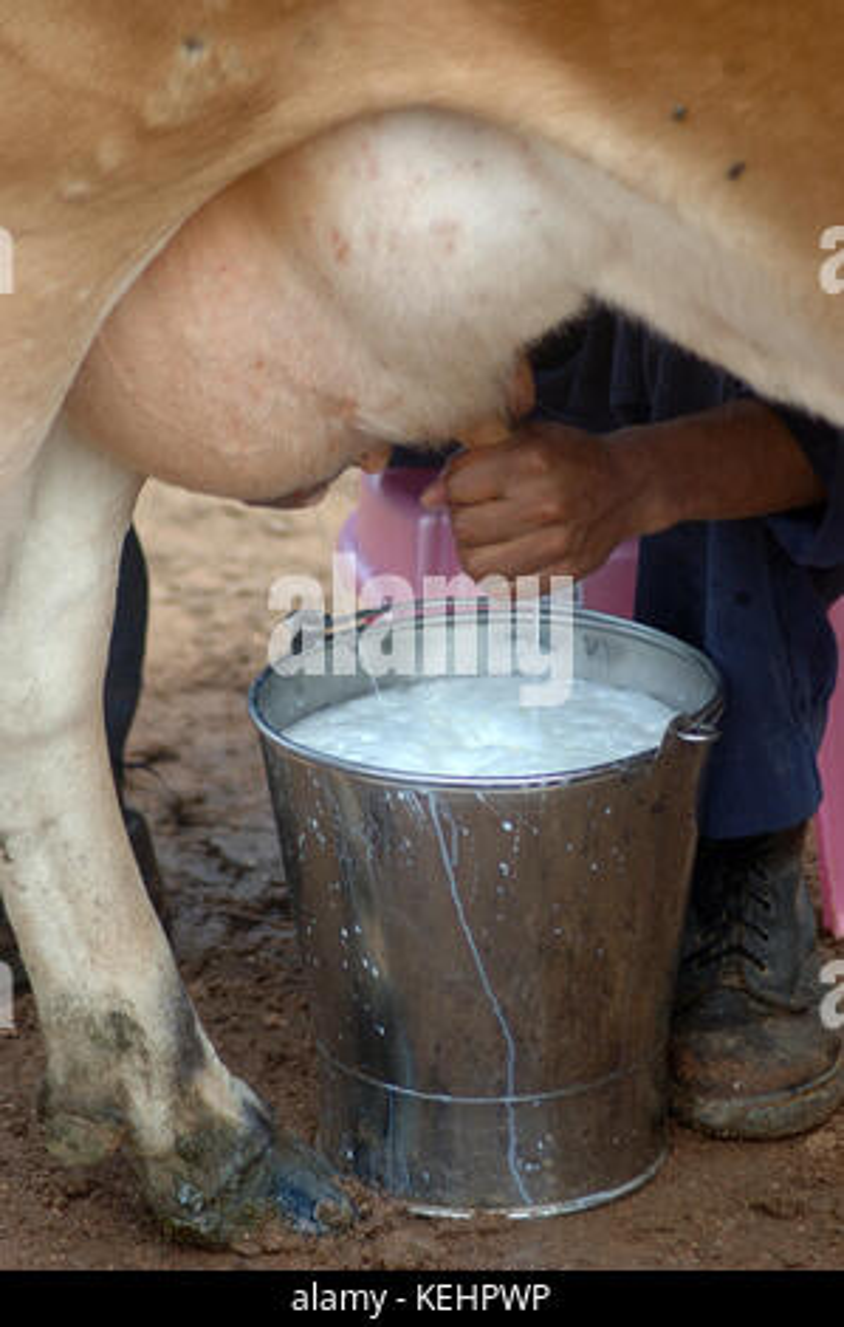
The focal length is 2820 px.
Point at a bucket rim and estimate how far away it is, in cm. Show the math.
Location: (503, 780)
Edge pixels: (249, 712), (724, 695)
Apparent size = √((724 − 249)² + (712 − 695)²) = 475 px
True size ≈ 29.6 cm
Distance from the camera = focal length × true size / apparent size = 2820 × 29.6 / 475 = 175.7 cm
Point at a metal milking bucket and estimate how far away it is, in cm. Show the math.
Location: (495, 938)
Edge pixels: (489, 1209), (495, 611)
Apparent size = √((495 − 489)² + (1209 − 611)²) = 598 px
True size ≈ 37.7 cm
Distance from the camera = focal length × true size / apparent size = 2820 × 37.7 / 598 = 177.8 cm
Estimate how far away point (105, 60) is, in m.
1.402
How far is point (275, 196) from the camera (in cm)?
154.8
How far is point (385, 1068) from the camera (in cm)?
180.8
